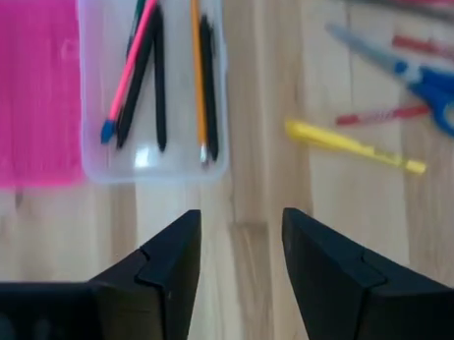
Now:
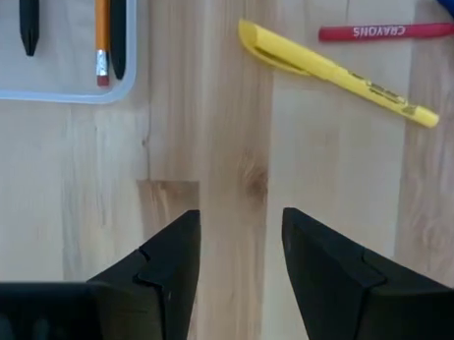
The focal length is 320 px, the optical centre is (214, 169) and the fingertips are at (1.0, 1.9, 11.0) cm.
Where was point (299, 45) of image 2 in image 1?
[324, 129]
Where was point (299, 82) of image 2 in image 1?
[326, 151]
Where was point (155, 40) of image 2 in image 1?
[234, 135]
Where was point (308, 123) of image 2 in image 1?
[336, 177]
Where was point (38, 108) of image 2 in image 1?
[165, 185]
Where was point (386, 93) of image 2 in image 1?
[386, 154]
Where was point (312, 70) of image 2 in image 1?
[333, 143]
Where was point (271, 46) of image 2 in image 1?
[306, 132]
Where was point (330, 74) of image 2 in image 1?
[346, 145]
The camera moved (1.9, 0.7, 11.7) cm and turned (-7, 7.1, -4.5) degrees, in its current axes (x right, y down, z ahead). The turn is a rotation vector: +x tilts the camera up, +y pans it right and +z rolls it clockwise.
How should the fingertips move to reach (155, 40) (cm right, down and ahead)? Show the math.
Same point in image 1: (234, 135)
Lens distortion: small
Without the rotation = (234, 135) rotated by (7, -7.1, 4.5) degrees = (199, 95)
Shift in y = 95 - 40 = 55 px
Pixels from centre = 95 - 169 = -74 px
Depth = (focal length * move down - pixels from centre * move ahead) / shift = (320 * 0.7 - (-74) * 11.7) / 55 = (224 - (-865.8)) / 55 = 1089.8 / 55 = 19.8 cm
Right of the camera = (x - centre x) * depth / focal length = (155 - 214) * 19.8 / 320 = -3.7 cm
Down from the camera = (y - centre y) * depth / focal length = (40 - 169) * 19.8 / 320 = -8.0 cm
From the fingertips = (right, down, depth) - fingertips = (-3.7, -8.0, 19.8) - (1.0, 1.9, 11.0) = (-4.7, -9.9, 8.8) cm
Is that point where the fingertips would close? no
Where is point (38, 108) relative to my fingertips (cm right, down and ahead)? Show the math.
Same point in image 1: (165, 185)
Lens distortion: small
Without the rotation = (165, 185) rotated by (7, -7.1, 4.5) degrees = (124, 140)
Shift in x = 124 - 38 = 86 px
Pixels from centre = 124 - 214 = -90 px
Depth = (focal length * move right - pixels from centre * move ahead) / shift = (320 * 1.9 - (-90) * 11.7) / 86 = (608 - (-1053)) / 86 = 1661 / 86 = 19.3 cm
Right of the camera = (x - centre x) * depth / focal length = (38 - 214) * 19.3 / 320 = -10.6 cm
Down from the camera = (y - centre y) * depth / focal length = (108 - 169) * 19.3 / 320 = -3.7 cm
From the fingertips = (right, down, depth) - fingertips = (-10.6, -3.7, 19.3) - (1.0, 1.9, 11.0) = (-11.6, -5.6, 8.3) cm
Is that point where the fingertips would close? no
